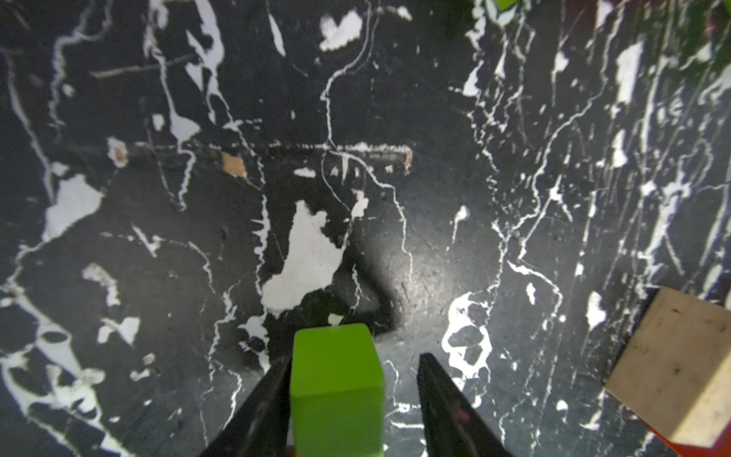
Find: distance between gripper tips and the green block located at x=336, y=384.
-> 2.3 centimetres
